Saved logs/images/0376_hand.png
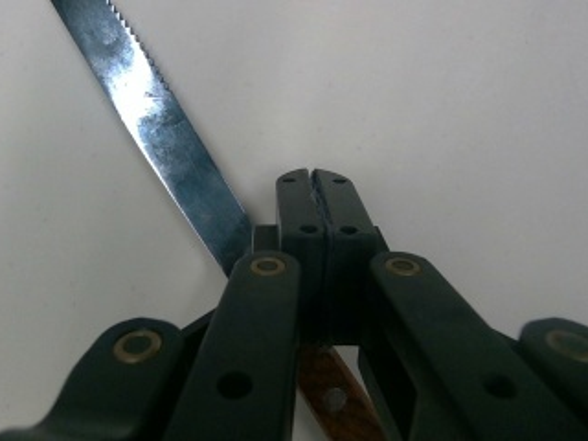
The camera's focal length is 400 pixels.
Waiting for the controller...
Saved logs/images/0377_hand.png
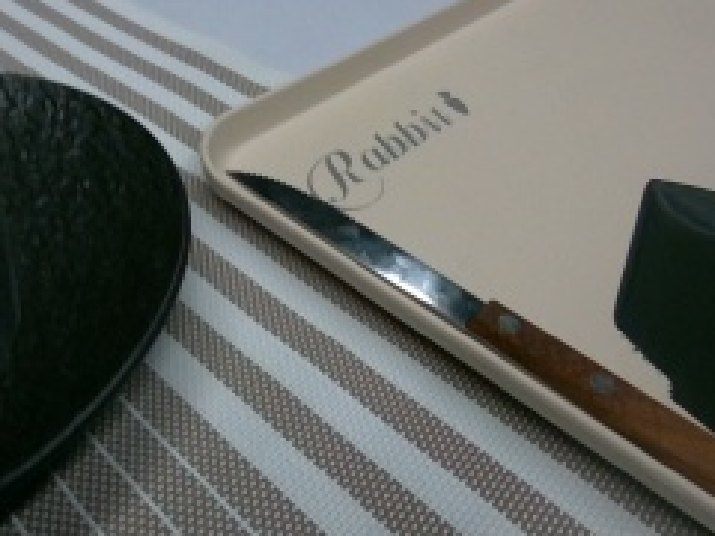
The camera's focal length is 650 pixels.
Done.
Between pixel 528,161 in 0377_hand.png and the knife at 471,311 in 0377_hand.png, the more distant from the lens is pixel 528,161 in 0377_hand.png.
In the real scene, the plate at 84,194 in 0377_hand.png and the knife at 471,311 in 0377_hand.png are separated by 0.13 m, point to point.
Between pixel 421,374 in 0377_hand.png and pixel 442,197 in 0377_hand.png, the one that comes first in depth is pixel 421,374 in 0377_hand.png.
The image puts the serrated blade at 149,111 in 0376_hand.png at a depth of 0.11 m.
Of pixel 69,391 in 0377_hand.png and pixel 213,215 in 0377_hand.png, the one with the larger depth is pixel 213,215 in 0377_hand.png.
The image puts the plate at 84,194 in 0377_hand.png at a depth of 0.21 m.
